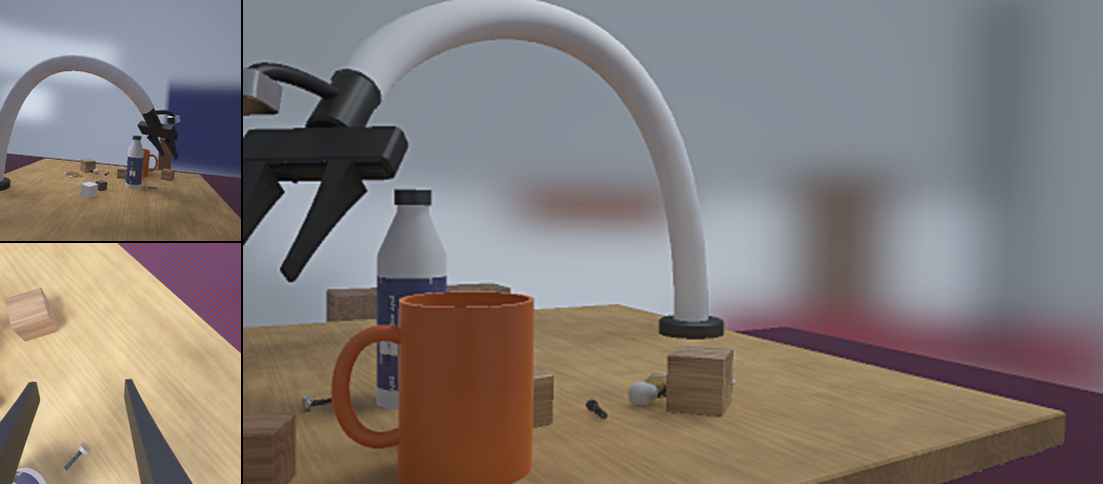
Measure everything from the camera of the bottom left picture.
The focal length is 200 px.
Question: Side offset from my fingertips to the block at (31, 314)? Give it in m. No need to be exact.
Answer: 0.06 metres to the left

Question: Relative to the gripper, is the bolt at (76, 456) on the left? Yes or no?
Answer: Yes

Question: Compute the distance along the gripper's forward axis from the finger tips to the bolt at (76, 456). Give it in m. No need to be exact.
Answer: 0.03 metres

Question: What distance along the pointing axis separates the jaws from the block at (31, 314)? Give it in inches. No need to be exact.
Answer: 5 inches

